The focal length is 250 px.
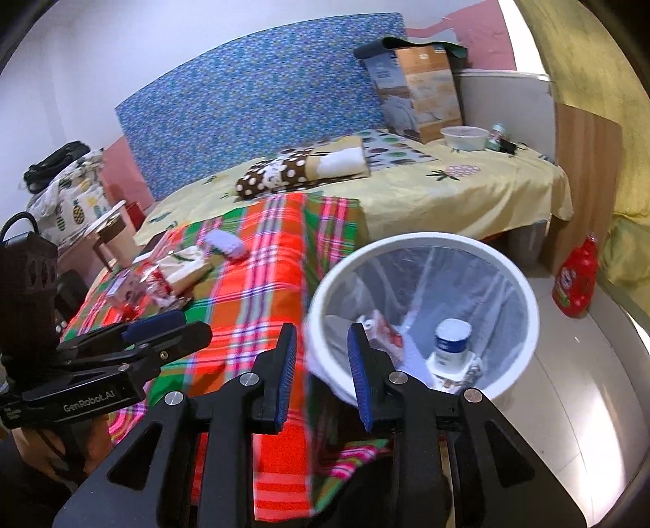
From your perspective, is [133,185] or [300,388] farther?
[133,185]

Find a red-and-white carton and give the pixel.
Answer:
(385, 330)

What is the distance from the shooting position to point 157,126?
1180 millimetres

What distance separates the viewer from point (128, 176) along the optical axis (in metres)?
1.313

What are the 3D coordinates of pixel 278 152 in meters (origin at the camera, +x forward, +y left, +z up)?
(1.380, 0.233, 0.704)

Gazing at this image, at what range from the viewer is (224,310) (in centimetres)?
29.7

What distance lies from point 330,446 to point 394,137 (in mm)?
1365

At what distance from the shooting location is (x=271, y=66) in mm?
1080

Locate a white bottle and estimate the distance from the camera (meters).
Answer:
(451, 338), 0.270 meters

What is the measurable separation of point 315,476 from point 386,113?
1.556 m

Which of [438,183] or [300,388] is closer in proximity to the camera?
[300,388]

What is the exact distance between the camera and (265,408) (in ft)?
0.228

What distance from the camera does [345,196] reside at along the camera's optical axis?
26.70 inches

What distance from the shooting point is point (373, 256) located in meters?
0.325

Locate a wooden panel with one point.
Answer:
(585, 182)

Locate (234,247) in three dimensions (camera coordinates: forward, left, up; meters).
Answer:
(0.352, 0.121, 0.032)

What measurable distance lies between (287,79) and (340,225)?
117.7cm

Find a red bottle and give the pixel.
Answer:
(577, 280)

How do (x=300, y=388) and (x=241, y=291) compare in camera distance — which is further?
(x=241, y=291)

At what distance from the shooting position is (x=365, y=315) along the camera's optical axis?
0.334m

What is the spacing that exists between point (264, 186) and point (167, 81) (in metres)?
1.165
